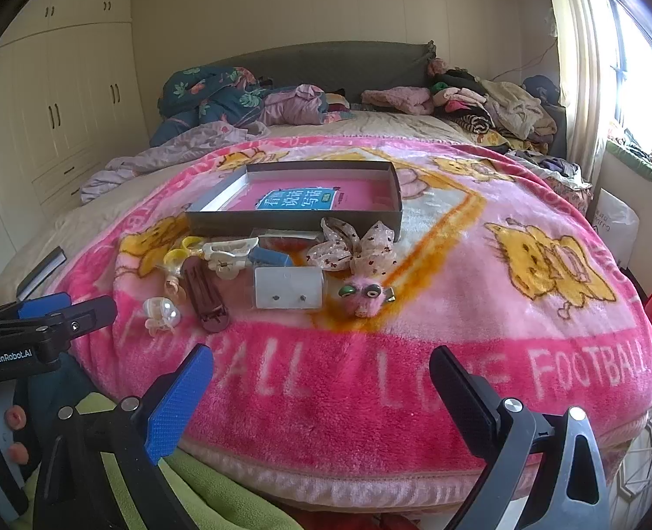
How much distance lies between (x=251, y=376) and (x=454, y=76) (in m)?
2.160

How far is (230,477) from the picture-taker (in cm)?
17.5

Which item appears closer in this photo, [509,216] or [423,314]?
[423,314]

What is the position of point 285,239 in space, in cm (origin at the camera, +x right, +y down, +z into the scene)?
(-4.6, -2.9, 30.4)

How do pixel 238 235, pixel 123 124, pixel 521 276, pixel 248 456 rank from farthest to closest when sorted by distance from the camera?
pixel 123 124 > pixel 238 235 > pixel 521 276 > pixel 248 456

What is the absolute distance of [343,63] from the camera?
5.468ft

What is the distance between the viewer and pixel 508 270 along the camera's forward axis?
0.270 metres

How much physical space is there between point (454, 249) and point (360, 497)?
279mm

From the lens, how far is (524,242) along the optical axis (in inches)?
12.10

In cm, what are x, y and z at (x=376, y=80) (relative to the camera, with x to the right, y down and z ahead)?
(39.9, -143.0, 169.2)

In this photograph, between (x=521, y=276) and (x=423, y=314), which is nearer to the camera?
(x=423, y=314)

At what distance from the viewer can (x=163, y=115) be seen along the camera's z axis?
3.867 feet

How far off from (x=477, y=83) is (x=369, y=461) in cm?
220.6

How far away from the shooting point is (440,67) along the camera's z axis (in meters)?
1.487

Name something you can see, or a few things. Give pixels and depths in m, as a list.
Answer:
- earring card [289,288]: 0.249 m
- pink fuzzy clip [363,294]: 0.231 m
- pink blanket [498,337]: 0.204 m
- brown hair clip [204,294]: 0.267 m
- pearl clip [163,314]: 0.226 m
- shallow dark box [296,219]: 0.323 m

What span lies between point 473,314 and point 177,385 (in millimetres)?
246

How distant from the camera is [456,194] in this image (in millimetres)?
437

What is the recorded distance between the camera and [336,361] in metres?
0.209
